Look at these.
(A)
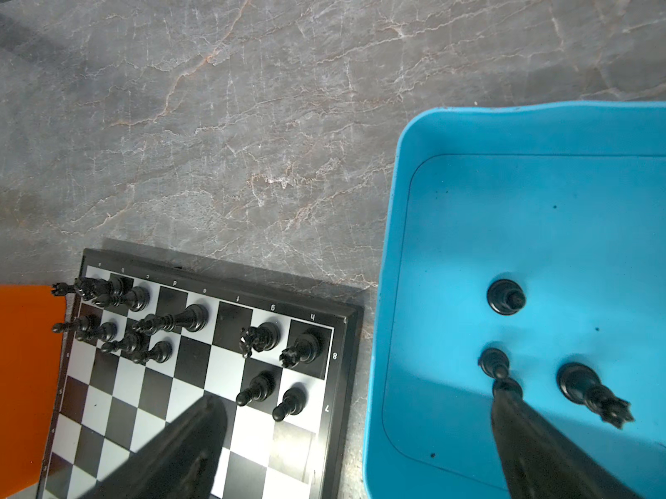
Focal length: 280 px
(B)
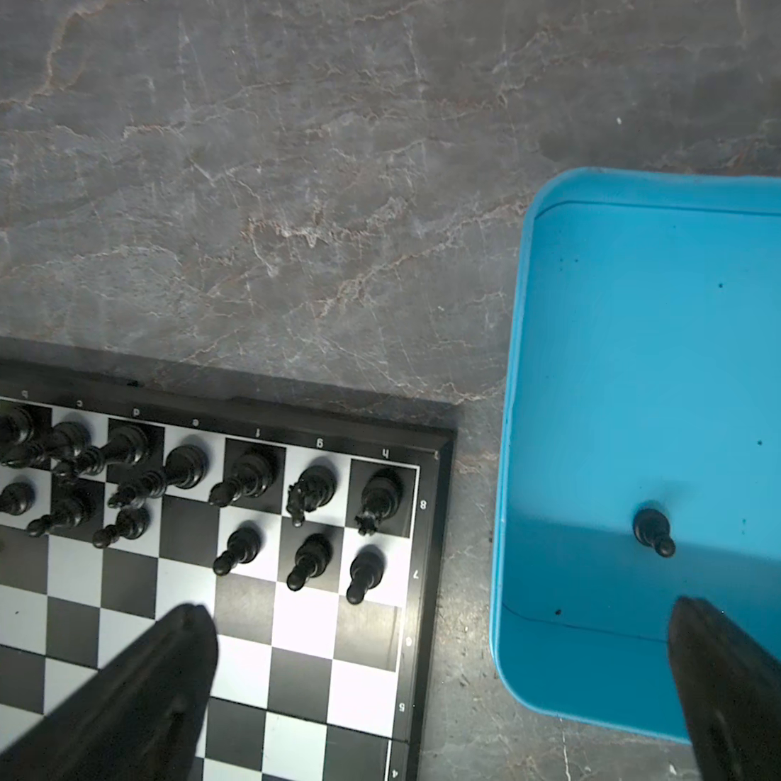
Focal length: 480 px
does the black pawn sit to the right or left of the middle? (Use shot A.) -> right
